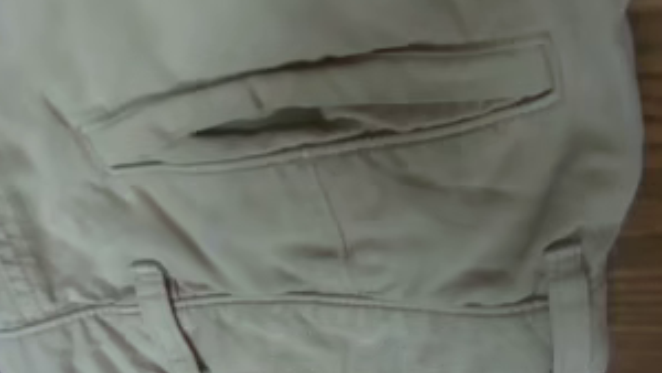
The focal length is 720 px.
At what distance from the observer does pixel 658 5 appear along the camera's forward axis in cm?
20.2

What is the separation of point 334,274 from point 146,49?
100 millimetres

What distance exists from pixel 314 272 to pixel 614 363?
10.5 cm

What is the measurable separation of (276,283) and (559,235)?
0.097m

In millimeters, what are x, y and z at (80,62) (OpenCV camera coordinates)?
(-84, -42, 232)

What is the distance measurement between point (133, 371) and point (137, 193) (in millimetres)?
83

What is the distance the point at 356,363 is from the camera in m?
0.269

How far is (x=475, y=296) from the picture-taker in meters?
0.250

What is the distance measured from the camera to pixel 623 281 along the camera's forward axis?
0.239 metres

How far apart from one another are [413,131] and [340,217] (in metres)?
0.039

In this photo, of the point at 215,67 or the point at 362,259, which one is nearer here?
the point at 215,67

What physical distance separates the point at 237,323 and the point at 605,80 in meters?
0.151

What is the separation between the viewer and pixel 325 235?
248mm

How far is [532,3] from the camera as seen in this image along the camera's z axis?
8.10 inches

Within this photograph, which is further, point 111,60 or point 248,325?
point 248,325

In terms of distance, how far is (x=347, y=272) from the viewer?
253mm

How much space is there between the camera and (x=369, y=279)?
25.3 cm

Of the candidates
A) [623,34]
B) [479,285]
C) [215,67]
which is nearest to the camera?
[623,34]

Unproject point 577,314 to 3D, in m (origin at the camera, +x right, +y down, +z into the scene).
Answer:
(0.080, 0.042, 0.247)

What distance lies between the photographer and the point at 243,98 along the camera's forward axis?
23.0 cm

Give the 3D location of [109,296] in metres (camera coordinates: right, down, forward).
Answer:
(-0.086, 0.043, 0.273)

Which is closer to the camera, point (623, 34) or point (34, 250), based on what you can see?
point (623, 34)

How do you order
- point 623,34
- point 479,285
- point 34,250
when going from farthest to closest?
point 34,250, point 479,285, point 623,34
